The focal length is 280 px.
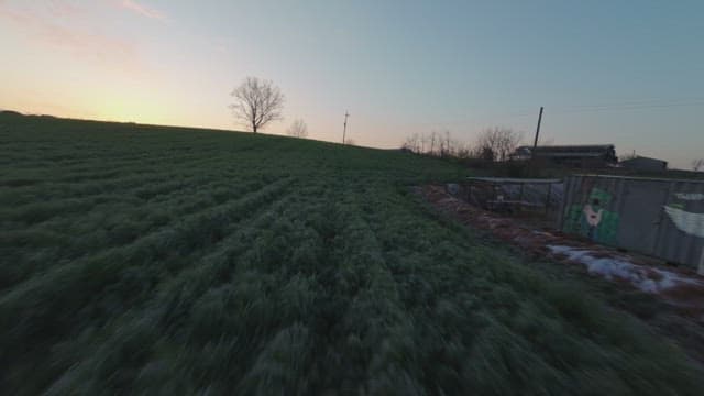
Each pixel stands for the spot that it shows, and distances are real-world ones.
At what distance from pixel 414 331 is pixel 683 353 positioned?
9.58ft

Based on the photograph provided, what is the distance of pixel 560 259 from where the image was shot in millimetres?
6398

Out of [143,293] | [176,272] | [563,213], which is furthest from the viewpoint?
[563,213]

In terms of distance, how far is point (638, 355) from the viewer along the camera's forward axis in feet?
8.96

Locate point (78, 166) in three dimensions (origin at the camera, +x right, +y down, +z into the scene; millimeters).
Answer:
(-10646, -1221, 11016)

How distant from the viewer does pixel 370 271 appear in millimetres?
4371

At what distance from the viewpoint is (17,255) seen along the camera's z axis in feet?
11.8

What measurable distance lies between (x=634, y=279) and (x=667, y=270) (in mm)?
1346

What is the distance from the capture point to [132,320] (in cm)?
265

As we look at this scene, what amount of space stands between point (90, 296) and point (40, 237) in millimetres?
2042

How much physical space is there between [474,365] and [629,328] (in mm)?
2198

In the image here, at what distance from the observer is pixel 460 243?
6266 millimetres

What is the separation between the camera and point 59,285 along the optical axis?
2961 millimetres

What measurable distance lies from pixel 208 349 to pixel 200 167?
46.7 ft

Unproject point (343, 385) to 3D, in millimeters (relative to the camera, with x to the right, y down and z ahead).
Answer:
(-66, 1502, 2266)

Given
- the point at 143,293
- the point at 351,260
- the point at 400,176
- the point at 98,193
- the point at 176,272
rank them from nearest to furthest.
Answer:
the point at 143,293 < the point at 176,272 < the point at 351,260 < the point at 98,193 < the point at 400,176

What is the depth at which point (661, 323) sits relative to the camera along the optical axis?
12.6 ft

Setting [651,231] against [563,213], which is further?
[563,213]

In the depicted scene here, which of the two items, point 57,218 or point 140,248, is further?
point 57,218

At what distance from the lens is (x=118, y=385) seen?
78.0 inches

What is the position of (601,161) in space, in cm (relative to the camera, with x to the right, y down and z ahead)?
(5291, -783, 6006)

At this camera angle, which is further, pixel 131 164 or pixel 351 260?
pixel 131 164

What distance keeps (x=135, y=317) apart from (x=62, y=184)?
303 inches
